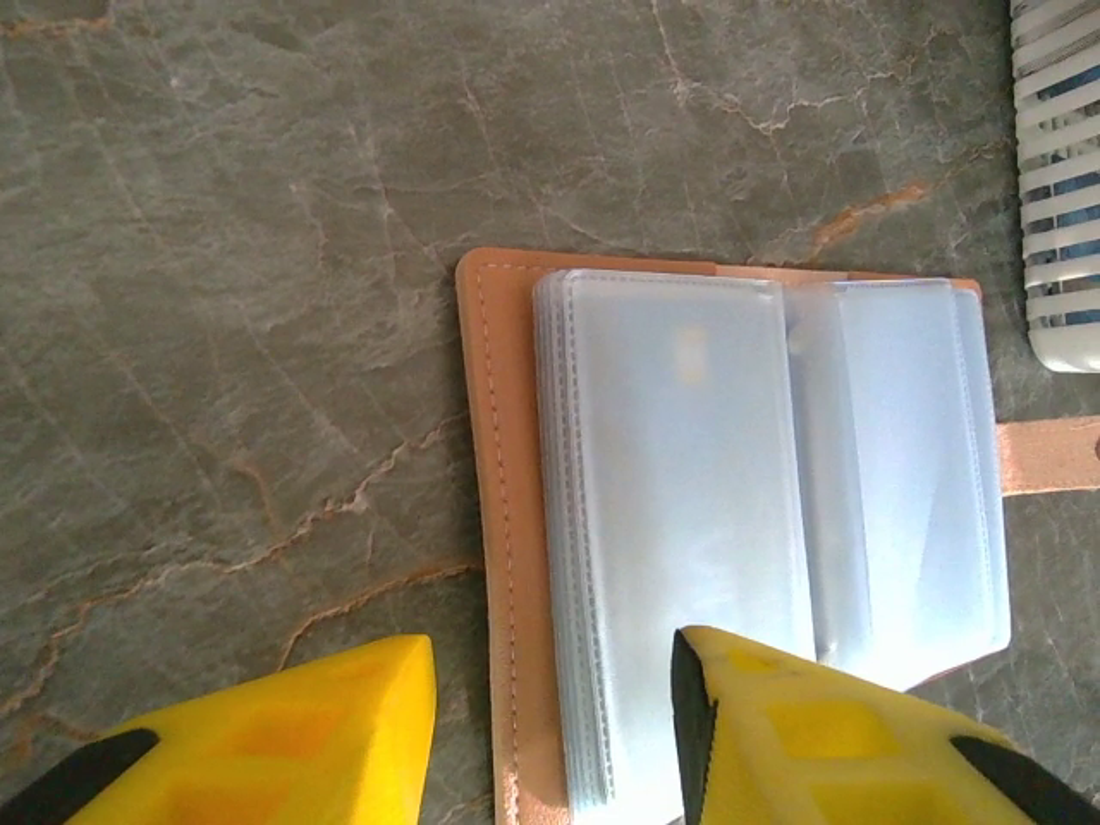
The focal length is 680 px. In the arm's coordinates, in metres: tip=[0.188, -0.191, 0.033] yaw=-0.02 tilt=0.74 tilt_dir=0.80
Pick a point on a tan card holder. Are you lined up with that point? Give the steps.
Tan card holder: at (1049, 456)
Where the gripper would land if it went straight down: (488, 634)
Offset right in the picture ≈ 0.190 m
Offset up in the picture ≈ 0.027 m
Picture right, in the arm's axes = (cos(yaw), sin(yaw)) = (cos(-0.02), sin(-0.02)) = (1.000, -0.020)
Picture up, in the arm's axes = (-sin(yaw), cos(yaw)) = (0.020, 1.000)
Move = offset right · picture right + offset up · picture up = 0.190 · (1.000, -0.020) + 0.027 · (0.020, 1.000) = (0.191, 0.023) m
Goal = tip + move = (0.188, -0.191) + (0.191, 0.023) = (0.379, -0.168) m
Distance to move = √(0.191² + 0.023²) = 0.192 m
Lined up (within 0.02 m)? 0.192 ≥ 0.02, so no
